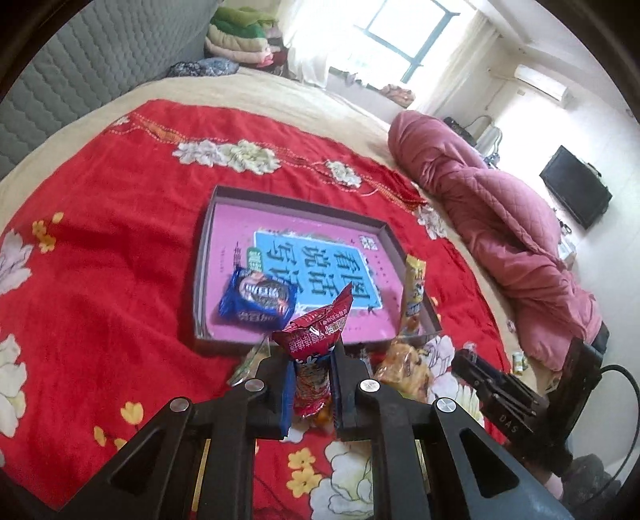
**Question:** If the red snack packet at (312, 335) and the blue cookie pack swapped places, would the red snack packet at (312, 335) end up closer to the camera than it is now?
**Answer:** No.

**Question:** If the blue cookie pack were picked up and set down right beside the red snack packet at (312, 335), would it have moved mostly away from the camera or toward the camera?
**Answer:** Toward the camera.

